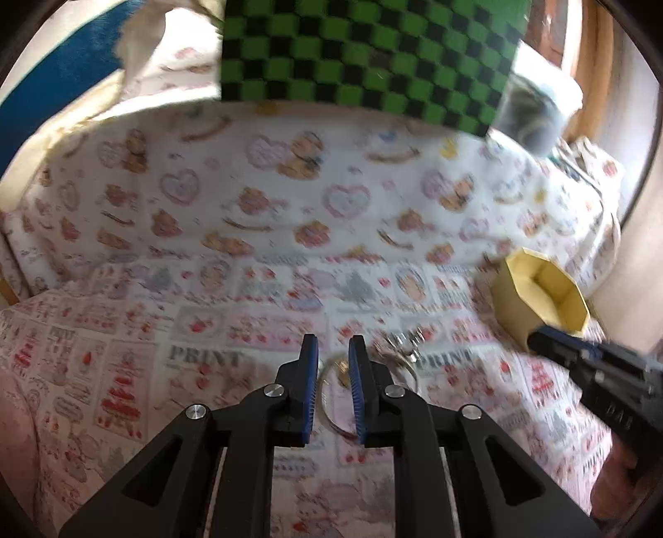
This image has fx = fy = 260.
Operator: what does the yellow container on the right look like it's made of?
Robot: it looks like folded paper or thin card.
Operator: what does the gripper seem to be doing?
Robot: reaching for the metal ring, maybe to pick it up
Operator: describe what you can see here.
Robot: two black gripper fingers with blue inner edges reach over cloth printed with hearts, bears and christmas-style drawings. between them is a metal ring with some small shiny pieces, and a yellow angular container sits off to the right. a green and black checkered item is at the top, and another black device with part of a hand shows at the right edge.
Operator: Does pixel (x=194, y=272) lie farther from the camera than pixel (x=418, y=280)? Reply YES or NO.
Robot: NO
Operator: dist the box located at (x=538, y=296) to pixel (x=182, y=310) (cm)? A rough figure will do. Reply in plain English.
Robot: Best guess: 38 cm.
